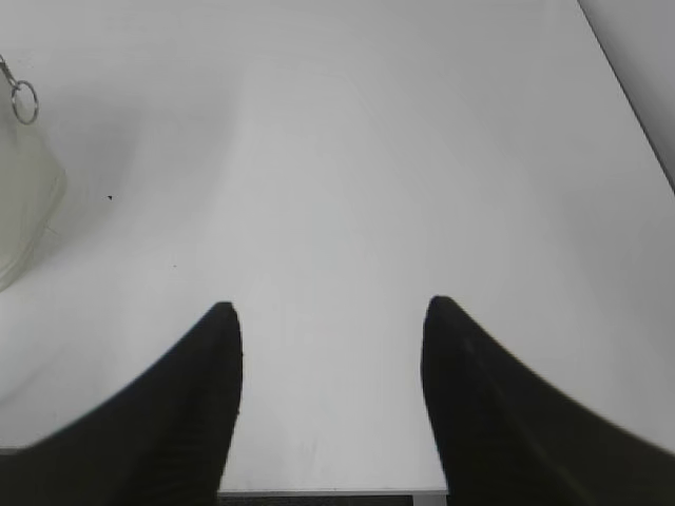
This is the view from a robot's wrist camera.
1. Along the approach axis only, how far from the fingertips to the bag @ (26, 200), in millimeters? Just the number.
244
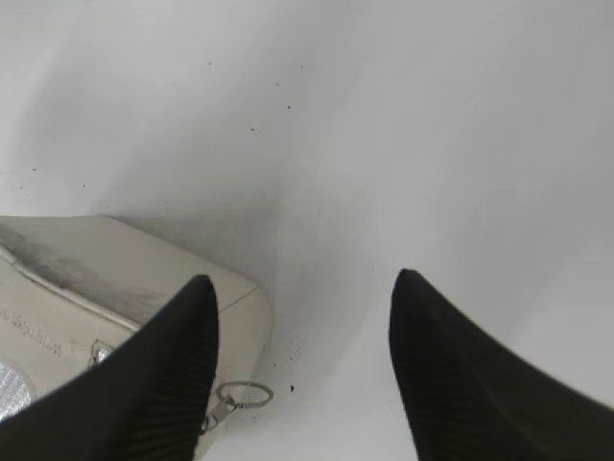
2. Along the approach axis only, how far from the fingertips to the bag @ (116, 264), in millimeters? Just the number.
141
